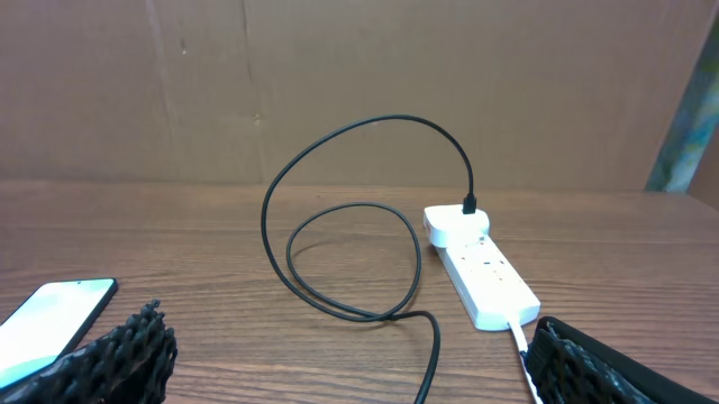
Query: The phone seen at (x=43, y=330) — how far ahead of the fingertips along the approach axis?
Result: It's 0.171 meters.
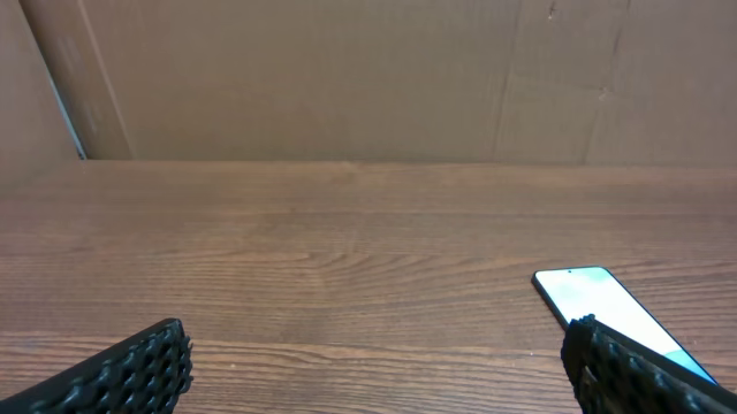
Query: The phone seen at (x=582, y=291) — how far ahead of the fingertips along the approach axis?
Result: It's 0.197 meters.
